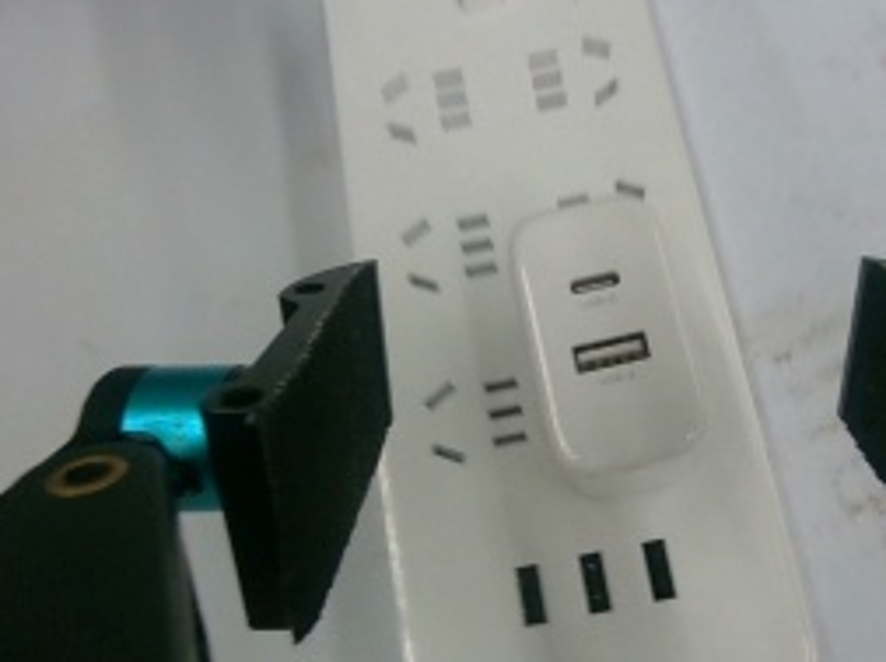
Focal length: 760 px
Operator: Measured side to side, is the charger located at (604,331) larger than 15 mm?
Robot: Yes.
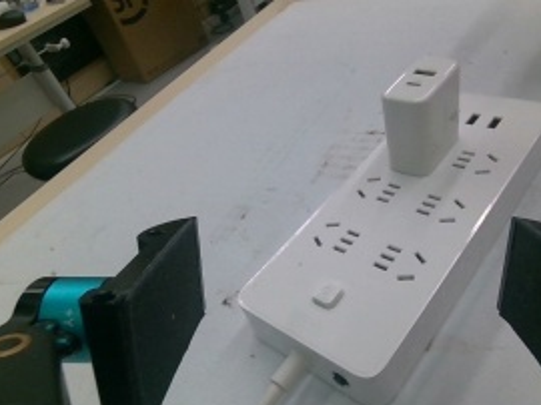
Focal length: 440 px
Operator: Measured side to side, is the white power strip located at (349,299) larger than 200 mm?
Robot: No.
